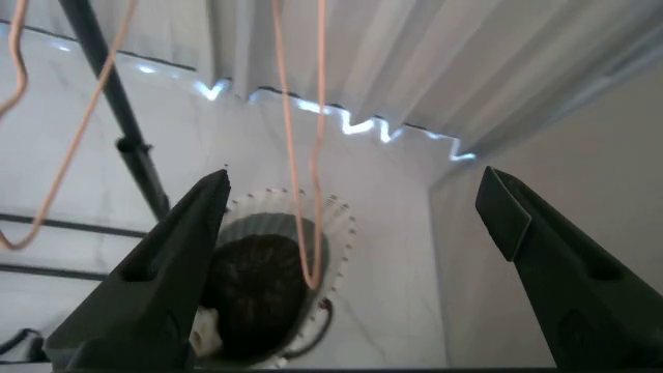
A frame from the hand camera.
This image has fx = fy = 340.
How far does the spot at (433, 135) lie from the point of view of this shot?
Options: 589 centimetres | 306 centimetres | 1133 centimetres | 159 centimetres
159 centimetres
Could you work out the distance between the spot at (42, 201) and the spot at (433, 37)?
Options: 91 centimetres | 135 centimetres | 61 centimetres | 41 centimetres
135 centimetres
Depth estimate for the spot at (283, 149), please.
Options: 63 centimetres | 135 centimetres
135 centimetres
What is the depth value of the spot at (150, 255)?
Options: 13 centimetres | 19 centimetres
13 centimetres
